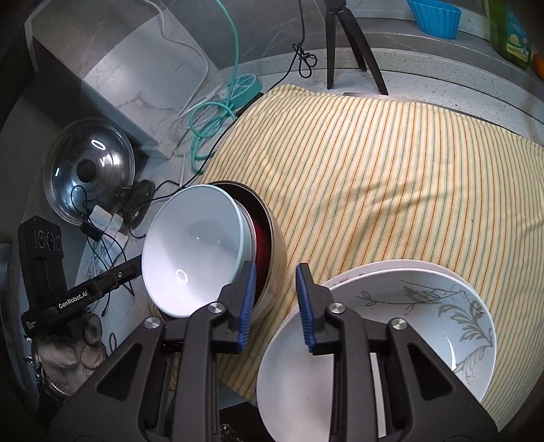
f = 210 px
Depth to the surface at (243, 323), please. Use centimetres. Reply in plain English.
The camera is 7.6 centimeters from the surface at (243, 323).
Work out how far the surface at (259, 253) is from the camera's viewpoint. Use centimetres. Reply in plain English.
I'd estimate 15.0 centimeters.
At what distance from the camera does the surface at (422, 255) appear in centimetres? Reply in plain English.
Its depth is about 15.0 centimeters.
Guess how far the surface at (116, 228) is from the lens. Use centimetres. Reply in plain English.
I'd say 40.4 centimeters.
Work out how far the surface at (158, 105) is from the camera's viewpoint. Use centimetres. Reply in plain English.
It's about 40.5 centimeters away.
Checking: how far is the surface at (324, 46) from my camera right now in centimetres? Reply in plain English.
Estimated at 31.9 centimeters.
